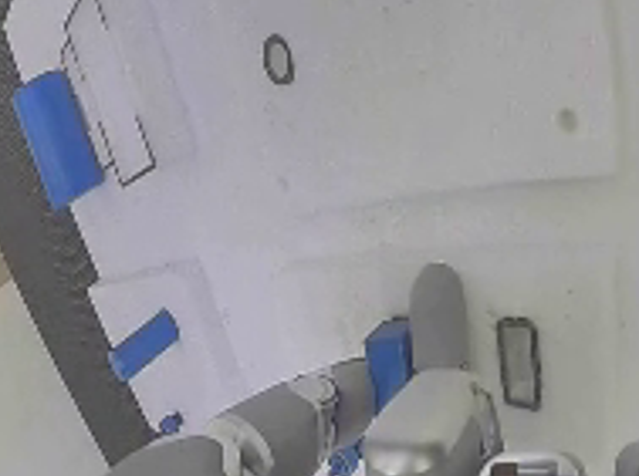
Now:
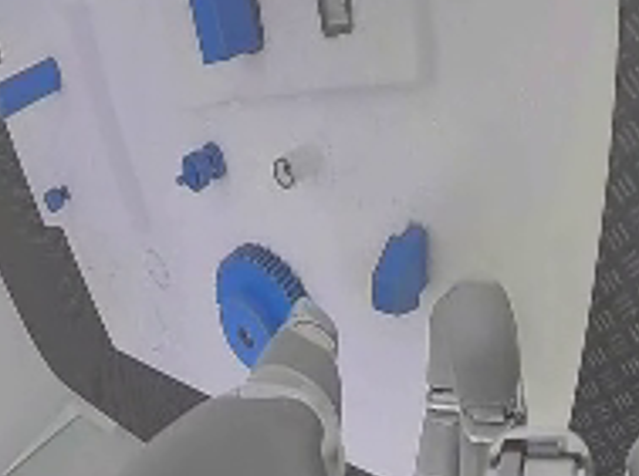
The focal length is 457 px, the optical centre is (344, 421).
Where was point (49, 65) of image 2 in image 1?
[163, 319]
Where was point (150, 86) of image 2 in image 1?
[288, 371]
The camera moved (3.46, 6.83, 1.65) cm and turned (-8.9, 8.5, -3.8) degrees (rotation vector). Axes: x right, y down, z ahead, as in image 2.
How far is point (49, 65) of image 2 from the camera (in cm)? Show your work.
Match in image 1: (163, 319)
Lens distortion: too large to triangulate
Depth by eye ≈ 17.7 cm
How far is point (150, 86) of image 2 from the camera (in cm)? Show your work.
Match in image 1: (288, 371)
Lens distortion: too large to triangulate
Depth by eye ≈ 17.0 cm
